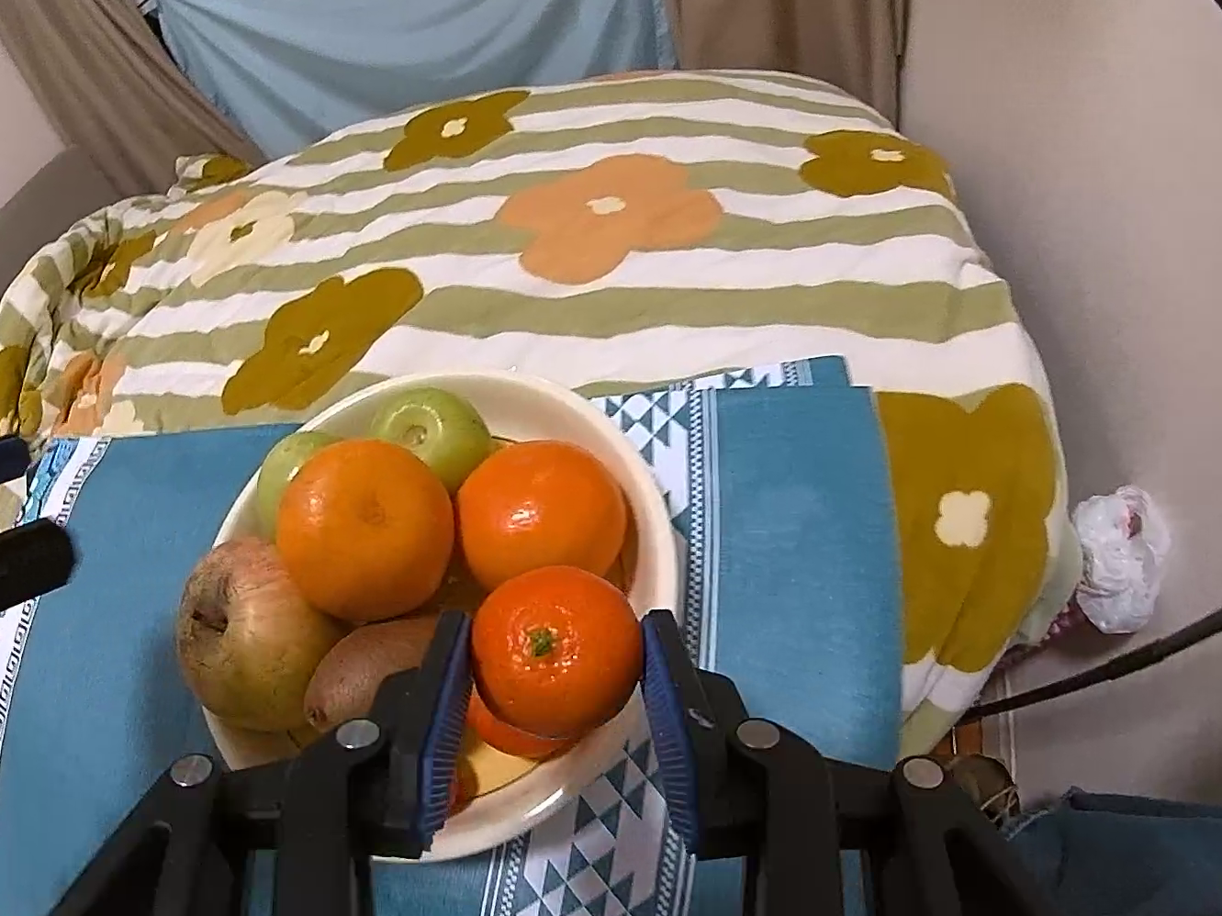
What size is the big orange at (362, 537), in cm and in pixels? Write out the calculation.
Physical size ≈ 5.7 cm
Opposite edges: (341, 618), (388, 443)
Size in the image = √((388 − 341)² + (618 − 443)²) = 181 px
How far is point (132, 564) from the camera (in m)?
0.280
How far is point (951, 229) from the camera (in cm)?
47.6
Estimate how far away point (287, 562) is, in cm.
16.3
